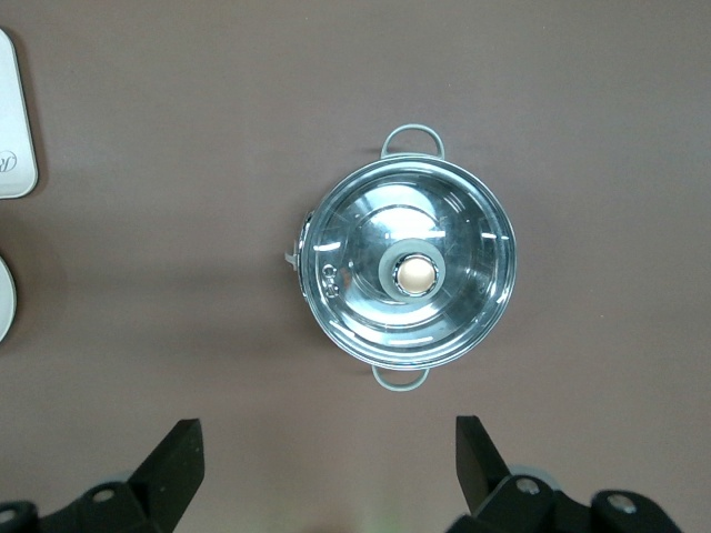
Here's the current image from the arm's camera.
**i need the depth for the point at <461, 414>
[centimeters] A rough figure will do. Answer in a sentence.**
The depth of the point at <461, 414> is 65 cm.

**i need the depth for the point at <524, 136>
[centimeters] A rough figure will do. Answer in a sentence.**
The depth of the point at <524, 136> is 59 cm.

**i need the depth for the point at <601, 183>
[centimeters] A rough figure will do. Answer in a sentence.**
The depth of the point at <601, 183> is 60 cm.

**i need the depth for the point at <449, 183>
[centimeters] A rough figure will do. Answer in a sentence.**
The depth of the point at <449, 183> is 49 cm.

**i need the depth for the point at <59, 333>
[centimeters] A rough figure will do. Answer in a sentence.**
The depth of the point at <59, 333> is 62 cm.

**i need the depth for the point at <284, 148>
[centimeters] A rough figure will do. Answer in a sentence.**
The depth of the point at <284, 148> is 58 cm.

